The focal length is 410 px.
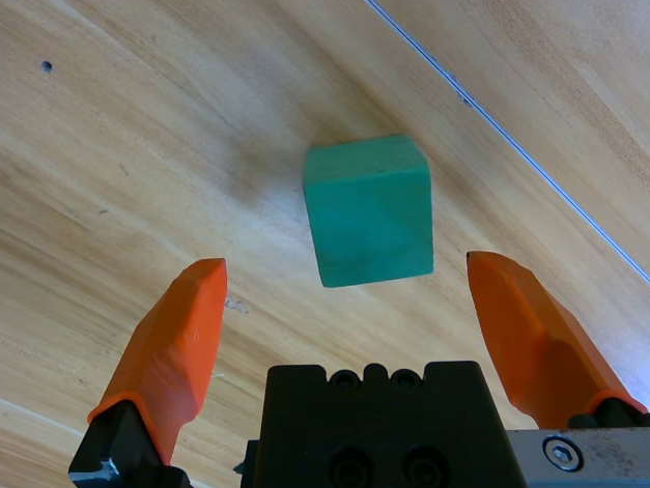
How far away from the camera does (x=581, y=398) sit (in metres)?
0.085

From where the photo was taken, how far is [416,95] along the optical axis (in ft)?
0.500

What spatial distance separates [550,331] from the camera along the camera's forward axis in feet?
0.315

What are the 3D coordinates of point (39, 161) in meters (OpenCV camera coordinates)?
(-0.116, -0.034, 0.164)

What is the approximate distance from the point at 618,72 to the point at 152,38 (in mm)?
168

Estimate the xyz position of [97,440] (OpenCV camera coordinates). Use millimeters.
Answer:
(-40, 35, 71)

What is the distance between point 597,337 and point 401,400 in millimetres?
190

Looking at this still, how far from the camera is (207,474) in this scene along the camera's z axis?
27.2 cm

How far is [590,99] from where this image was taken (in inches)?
6.03

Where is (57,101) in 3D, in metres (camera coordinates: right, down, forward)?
(-0.101, -0.054, 0.153)

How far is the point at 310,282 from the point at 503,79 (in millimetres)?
116

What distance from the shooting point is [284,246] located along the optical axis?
7.26 inches

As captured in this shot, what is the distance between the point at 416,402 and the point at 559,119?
0.444 feet

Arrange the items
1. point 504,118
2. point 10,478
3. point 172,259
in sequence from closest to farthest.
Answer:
1. point 504,118
2. point 172,259
3. point 10,478

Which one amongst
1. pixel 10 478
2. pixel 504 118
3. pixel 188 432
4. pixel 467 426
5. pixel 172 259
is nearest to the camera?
pixel 467 426

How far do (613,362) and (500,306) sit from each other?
0.159 meters

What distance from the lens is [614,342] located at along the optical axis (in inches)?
8.44

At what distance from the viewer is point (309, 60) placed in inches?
5.77

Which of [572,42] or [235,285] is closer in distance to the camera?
[572,42]

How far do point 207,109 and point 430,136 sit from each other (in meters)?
0.087

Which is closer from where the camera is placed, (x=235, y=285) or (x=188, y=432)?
(x=235, y=285)

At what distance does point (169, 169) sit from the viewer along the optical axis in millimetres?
166

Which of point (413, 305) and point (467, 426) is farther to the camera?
point (413, 305)
